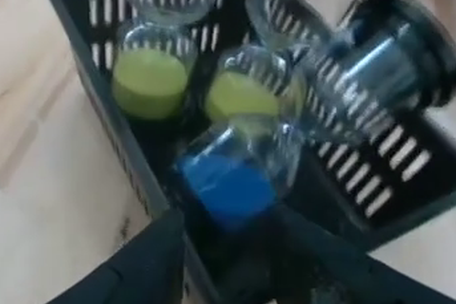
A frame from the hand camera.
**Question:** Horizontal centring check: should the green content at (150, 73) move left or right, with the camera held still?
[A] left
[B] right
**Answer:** [B]

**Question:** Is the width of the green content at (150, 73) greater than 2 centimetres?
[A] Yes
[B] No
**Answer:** [A]

